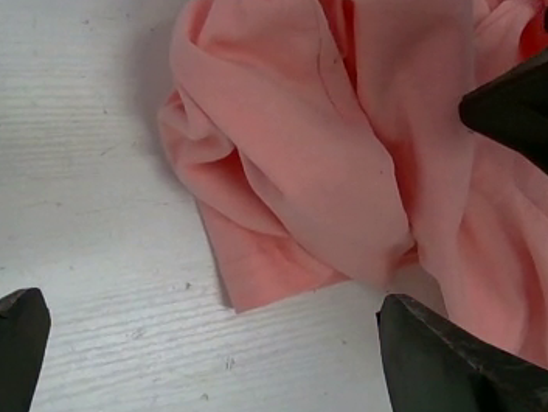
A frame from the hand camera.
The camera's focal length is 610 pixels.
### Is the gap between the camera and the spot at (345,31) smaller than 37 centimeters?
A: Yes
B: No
A: Yes

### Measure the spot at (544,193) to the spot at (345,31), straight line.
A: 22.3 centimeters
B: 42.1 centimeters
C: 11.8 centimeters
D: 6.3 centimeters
C: 11.8 centimeters

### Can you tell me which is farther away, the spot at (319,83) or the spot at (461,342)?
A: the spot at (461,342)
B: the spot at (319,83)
B: the spot at (319,83)

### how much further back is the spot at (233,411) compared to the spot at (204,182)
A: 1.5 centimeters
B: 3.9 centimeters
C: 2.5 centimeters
B: 3.9 centimeters

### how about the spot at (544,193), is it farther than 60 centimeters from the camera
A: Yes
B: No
B: No

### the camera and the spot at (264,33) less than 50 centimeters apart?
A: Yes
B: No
A: Yes

